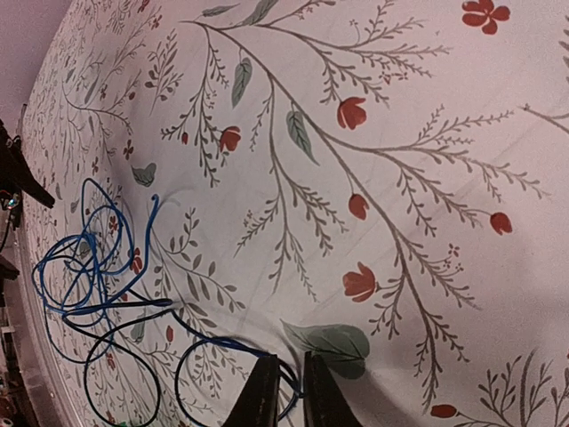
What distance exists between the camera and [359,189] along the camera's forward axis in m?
0.094

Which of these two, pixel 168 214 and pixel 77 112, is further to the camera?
pixel 77 112

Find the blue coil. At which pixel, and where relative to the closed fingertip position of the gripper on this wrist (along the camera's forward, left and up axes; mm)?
(84, 258), offset (110, 163, 15)

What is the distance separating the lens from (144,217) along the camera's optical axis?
155 millimetres

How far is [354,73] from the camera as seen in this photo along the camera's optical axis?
9.5 cm

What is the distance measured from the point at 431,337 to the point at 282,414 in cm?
4.9

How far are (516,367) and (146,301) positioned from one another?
168 mm

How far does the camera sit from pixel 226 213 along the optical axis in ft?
0.401

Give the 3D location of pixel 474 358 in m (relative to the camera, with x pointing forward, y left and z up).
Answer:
(0.071, -0.056, -0.044)

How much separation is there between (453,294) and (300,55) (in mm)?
100

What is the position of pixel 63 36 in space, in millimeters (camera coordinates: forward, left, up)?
(343, 362, 283)

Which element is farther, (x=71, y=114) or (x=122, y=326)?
(x=71, y=114)

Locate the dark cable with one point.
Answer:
(228, 342)

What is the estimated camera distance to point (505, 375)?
6.5cm

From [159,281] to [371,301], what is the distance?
0.354 feet

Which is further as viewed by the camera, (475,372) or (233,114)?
(233,114)

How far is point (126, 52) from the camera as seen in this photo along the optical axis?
0.188 m

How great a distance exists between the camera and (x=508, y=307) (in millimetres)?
67

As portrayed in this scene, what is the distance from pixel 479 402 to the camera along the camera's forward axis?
0.222ft
